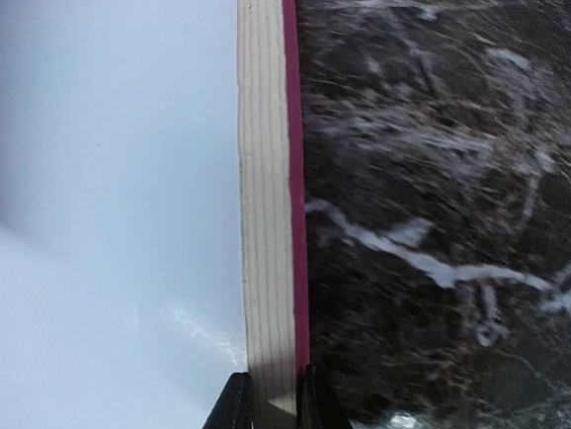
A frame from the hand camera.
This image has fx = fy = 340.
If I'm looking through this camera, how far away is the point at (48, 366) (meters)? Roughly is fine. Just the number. 0.13
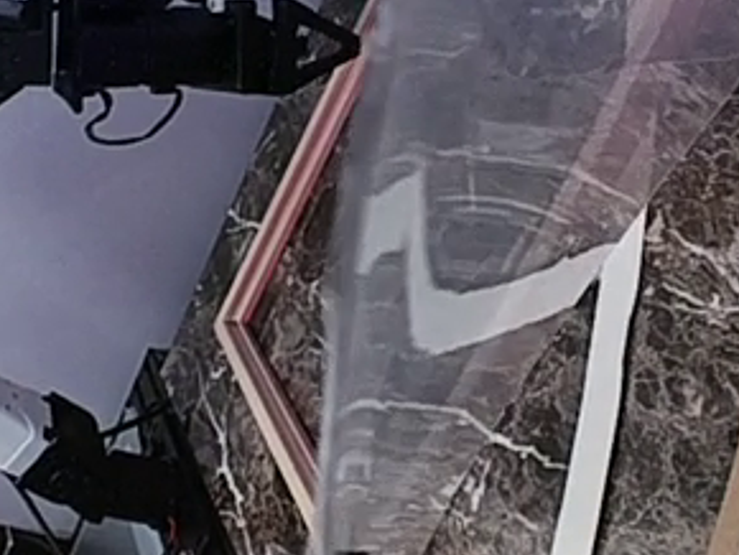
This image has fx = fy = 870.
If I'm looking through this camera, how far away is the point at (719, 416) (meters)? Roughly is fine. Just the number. 0.34
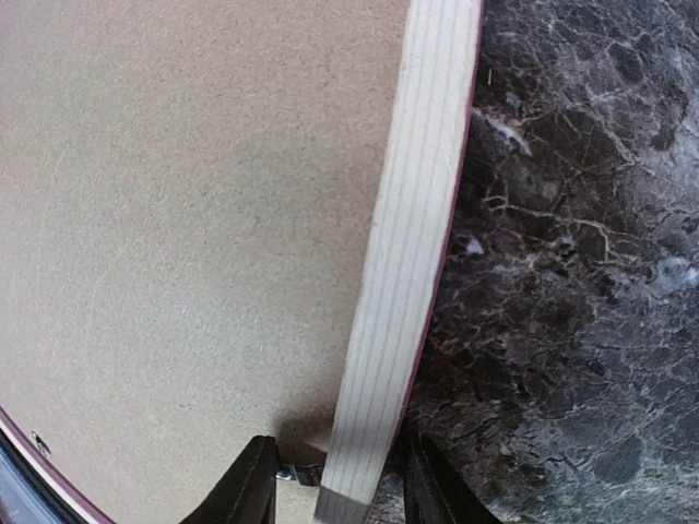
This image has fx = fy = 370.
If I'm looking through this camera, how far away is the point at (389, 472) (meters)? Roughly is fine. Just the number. 0.10
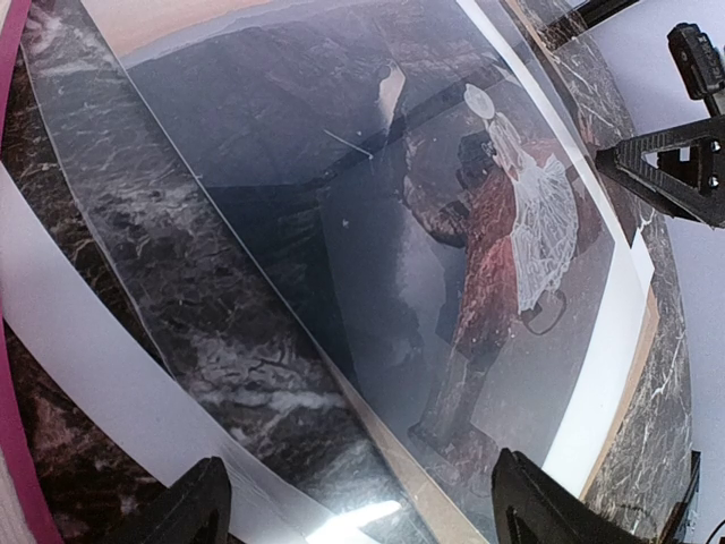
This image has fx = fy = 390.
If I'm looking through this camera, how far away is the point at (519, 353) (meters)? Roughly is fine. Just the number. 0.17
